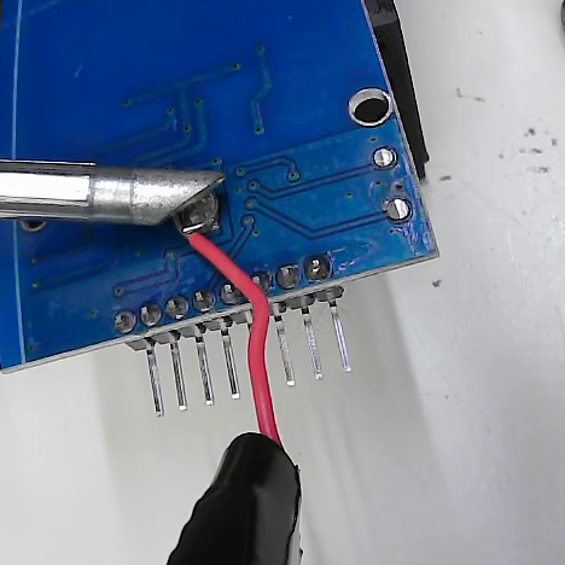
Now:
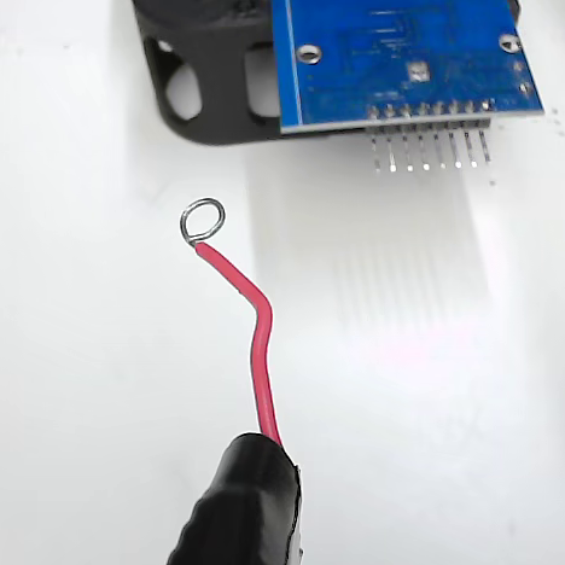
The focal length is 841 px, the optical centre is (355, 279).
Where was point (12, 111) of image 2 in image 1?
out of view
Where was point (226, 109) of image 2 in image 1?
hidden
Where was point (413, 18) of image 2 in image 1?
[197, 97]
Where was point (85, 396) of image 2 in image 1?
out of view
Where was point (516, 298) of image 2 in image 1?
[478, 487]
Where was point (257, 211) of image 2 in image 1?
[99, 392]
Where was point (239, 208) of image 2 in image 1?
[76, 389]
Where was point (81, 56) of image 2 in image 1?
out of view
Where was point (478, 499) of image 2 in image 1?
out of view
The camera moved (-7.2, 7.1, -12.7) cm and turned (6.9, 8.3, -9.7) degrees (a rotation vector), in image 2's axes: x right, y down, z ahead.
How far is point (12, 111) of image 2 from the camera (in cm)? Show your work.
Same point in image 1: out of view, so can't triangulate
Depth by eye: about 35.7 cm
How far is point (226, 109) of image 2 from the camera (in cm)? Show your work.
Same point in image 1: hidden, so can't triangulate
Depth by eye: about 33.4 cm
